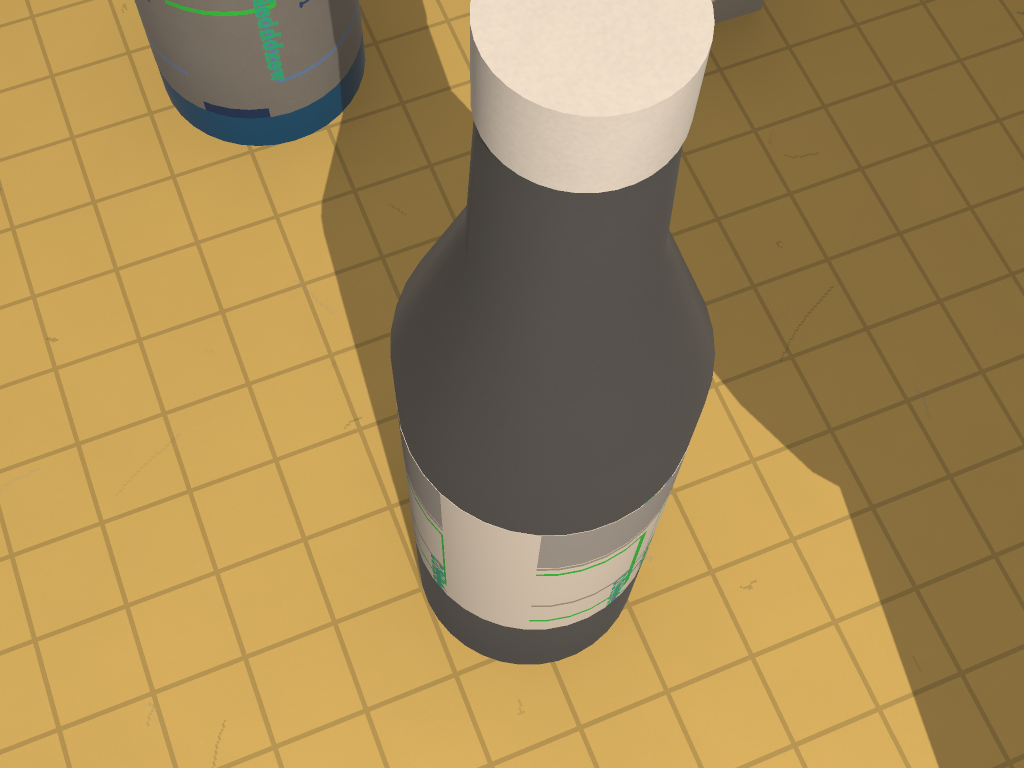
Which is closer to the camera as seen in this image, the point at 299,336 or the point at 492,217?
the point at 492,217

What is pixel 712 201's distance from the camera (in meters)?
0.426

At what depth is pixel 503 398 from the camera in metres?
0.224

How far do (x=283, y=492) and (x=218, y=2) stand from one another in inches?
5.32

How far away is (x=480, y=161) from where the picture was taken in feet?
0.613

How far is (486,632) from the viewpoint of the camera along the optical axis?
0.342m

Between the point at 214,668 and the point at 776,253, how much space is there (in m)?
0.206

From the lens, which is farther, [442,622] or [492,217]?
[442,622]

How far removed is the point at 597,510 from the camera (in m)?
0.251

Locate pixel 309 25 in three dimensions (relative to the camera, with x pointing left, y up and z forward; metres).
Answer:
(0.058, 0.102, 0.389)

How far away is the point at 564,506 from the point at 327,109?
0.222m

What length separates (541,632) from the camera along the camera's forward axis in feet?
1.092

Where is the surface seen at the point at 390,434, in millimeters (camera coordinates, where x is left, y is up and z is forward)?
(35, -14, 392)

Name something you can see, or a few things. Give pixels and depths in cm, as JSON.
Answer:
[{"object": "bottle", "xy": [556, 325], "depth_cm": 21.0}]

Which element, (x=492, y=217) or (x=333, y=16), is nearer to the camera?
(x=492, y=217)

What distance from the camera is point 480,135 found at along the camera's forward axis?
17.9 cm

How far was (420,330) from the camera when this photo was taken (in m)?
0.235

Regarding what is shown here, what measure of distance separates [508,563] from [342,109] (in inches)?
8.09
